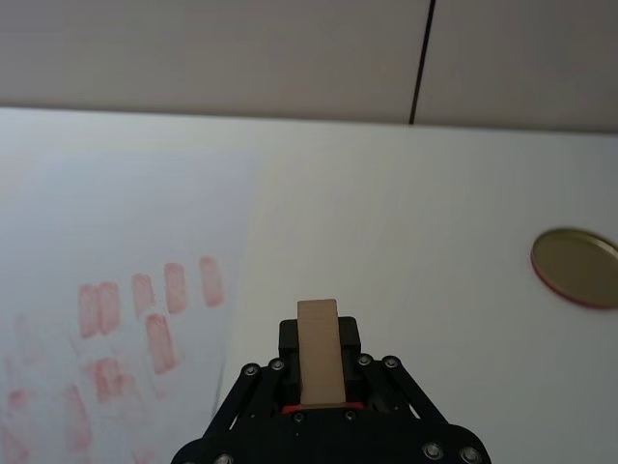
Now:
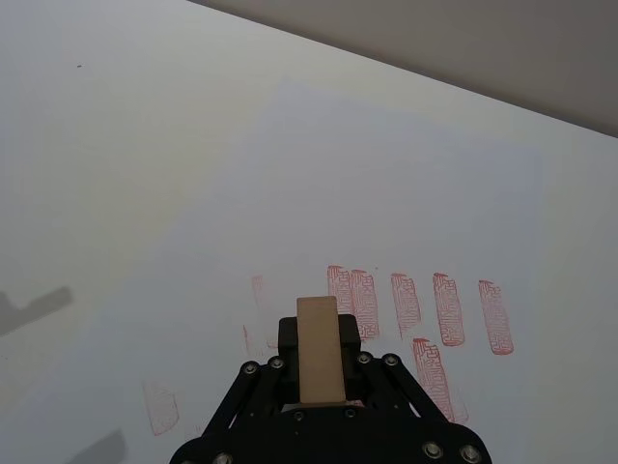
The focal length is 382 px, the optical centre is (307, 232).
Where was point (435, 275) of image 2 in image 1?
[166, 265]
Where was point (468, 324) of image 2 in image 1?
[188, 294]
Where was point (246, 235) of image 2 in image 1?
[16, 286]
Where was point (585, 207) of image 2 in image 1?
[276, 189]
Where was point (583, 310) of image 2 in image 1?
[270, 258]
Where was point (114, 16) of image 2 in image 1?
out of view
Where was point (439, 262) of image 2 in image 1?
[169, 258]
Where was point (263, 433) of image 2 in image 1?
on the gripper
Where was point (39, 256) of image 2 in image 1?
out of view
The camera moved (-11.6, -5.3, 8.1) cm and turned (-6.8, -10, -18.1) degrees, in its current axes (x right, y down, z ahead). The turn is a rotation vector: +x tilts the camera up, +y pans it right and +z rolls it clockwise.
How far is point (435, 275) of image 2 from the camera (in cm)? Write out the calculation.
Same point in image 1: (166, 265)
Lens distortion: small
Without the rotation = (166, 265) rotated by (6.8, 10, 18.1) degrees = (240, 186)
Disparity in x = 240 - 435 = -195 px
Pixels from centre = 240 - 307 = -67 px
Depth = (focal length * move right - pixels from centre * move ahead) / disparity = (382 * (-11.6) - (-67) * 8.1) / (-195) = (-4431.2 - (-542.7)) / (-195) = -3888.5 / (-195) = 19.9 cm
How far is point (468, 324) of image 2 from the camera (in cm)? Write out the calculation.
Same point in image 1: (188, 294)
Lens distortion: small
Without the rotation = (188, 294) rotated by (6.8, 10, 18.1) degrees = (252, 219)
Disparity in x = 252 - 468 = -216 px
Pixels from centre = 252 - 307 = -55 px
Depth = (focal length * move right - pixels from centre * move ahead) / disparity = (382 * (-11.6) - (-55) * 8.1) / (-216) = (-4431.2 - (-445.5)) / (-216) = -3985.7 / (-216) = 18.5 cm
